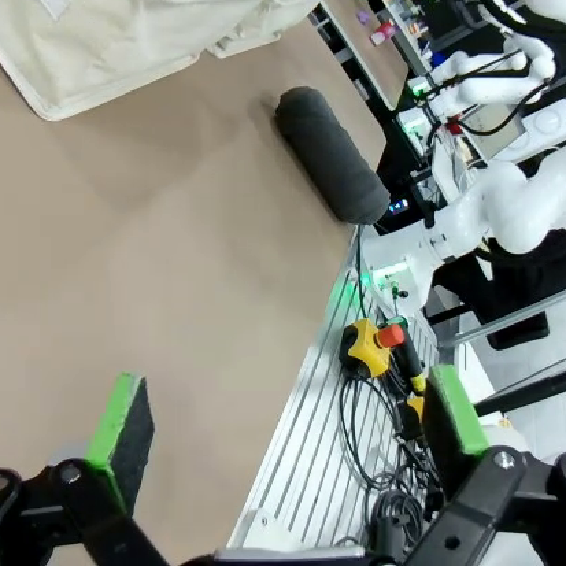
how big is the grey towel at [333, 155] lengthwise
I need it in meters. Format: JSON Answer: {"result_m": 0.218}
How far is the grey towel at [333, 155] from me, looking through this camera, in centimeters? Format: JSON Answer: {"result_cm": 64.7}
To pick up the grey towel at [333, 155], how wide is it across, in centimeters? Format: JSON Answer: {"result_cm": 7.9}
